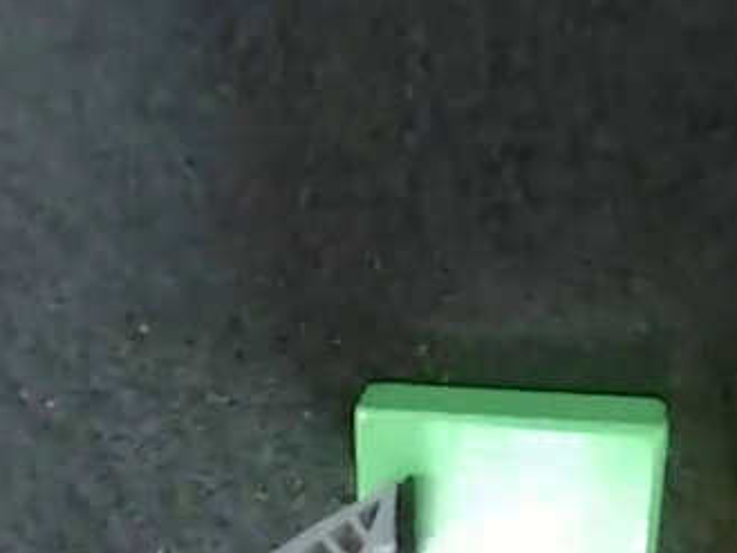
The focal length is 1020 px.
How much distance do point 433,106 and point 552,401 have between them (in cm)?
3.5

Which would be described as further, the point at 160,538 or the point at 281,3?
the point at 160,538

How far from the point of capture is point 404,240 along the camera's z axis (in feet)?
0.35

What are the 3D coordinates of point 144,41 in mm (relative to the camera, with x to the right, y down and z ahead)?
(-21, -22, 103)

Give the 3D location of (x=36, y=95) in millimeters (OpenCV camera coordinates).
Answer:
(-32, -18, 106)

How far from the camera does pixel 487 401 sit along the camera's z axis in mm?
112

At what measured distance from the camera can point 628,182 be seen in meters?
0.10

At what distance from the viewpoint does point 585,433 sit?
10.8cm

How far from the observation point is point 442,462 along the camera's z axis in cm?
11.2

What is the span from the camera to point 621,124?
0.332 feet

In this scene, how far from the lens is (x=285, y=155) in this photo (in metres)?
0.10

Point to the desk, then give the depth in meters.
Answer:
(106, 108), 0.105 meters

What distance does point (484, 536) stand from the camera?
114mm

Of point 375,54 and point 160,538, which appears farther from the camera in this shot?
point 160,538
